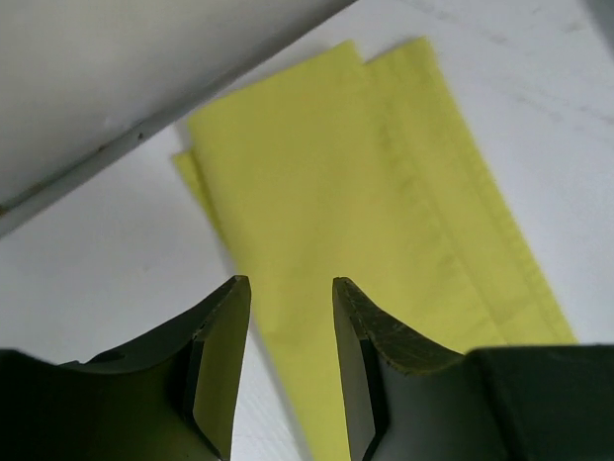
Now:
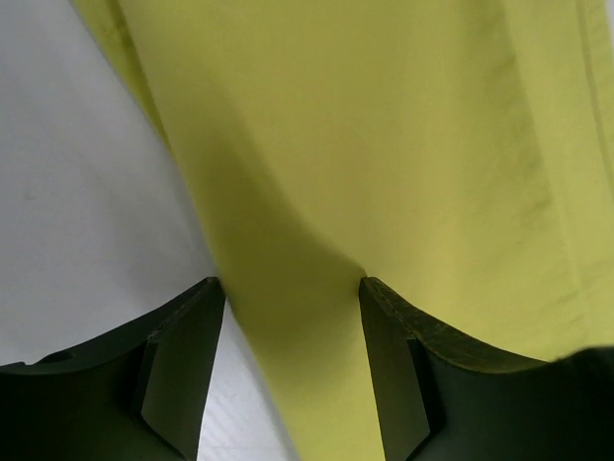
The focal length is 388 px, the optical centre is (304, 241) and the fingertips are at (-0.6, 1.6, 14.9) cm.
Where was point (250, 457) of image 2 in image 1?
[276, 447]
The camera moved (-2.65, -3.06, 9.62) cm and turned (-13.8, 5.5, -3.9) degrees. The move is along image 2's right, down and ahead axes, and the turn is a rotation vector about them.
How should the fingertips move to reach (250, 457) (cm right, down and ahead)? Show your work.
Same point in image 1: (276, 447)
Lens distortion: small
Corrected for the turn = (276, 447) rotated by (13.8, -5.5, 3.9) degrees = (232, 337)
Parallax in y = 337 − 457 = -120 px
Pixels from centre = 337 − 241 = 96 px
Depth = (focal length × move down − pixels from centre × move ahead) ÷ parallax = (388 × (-3.06) − 96 × 9.62) ÷ (-120) = (-1187.28 − 923.52) ÷ (-120) = -2110.8 ÷ (-120) = 17.6 cm
Right of the camera = (x − centre x) × depth ÷ focal length = (250 − 304) × 17.6 ÷ 388 = -2.4 cm
Down from the camera = (y − centre y) × depth ÷ focal length = (457 − 241) × 17.6 ÷ 388 = 9.8 cm
Offset = (right, down, depth) − fingertips = (-2.4, 9.8, 17.6) − (-0.6, 1.6, 14.9) = (-1.8, 8.2, 2.7) cm
Would closing now pinch that exact spot? no
